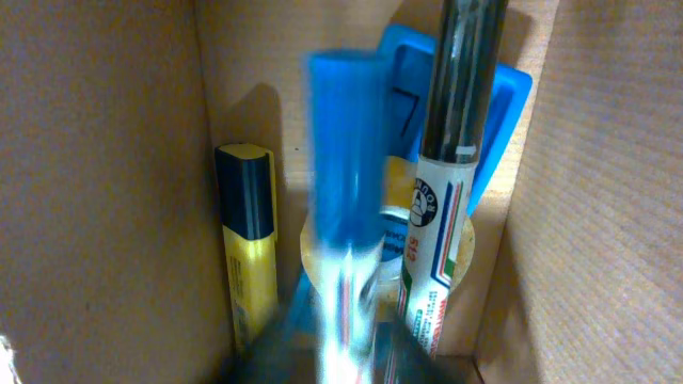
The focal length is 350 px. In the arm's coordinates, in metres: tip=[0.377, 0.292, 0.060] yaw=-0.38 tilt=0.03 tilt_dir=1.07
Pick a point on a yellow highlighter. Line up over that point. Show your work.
Yellow highlighter: pixel (245, 163)
Going straight down, the gripper lands at: (338, 209)
Error right in the image ≈ -0.035 m
Error up in the image ≈ 0.028 m
Image right, in the arm's axes = (cos(yaw), sin(yaw)) = (cos(-0.38), sin(-0.38)) = (0.929, -0.371)
Image up, in the arm's axes = (-sin(yaw), cos(yaw)) = (0.371, 0.929)
Move = error right × image right + error up × image up = -0.035 × (0.929, -0.371) + 0.028 × (0.371, 0.929) = (-0.022, 0.039) m
New position = tip + move = (0.377, 0.292) + (-0.022, 0.039) = (0.355, 0.331) m
Distance to move = √((-0.022)² + 0.039²) = 0.045 m
Lined up before the move (within 0.02 m)? 0.045 ≥ 0.02, so no
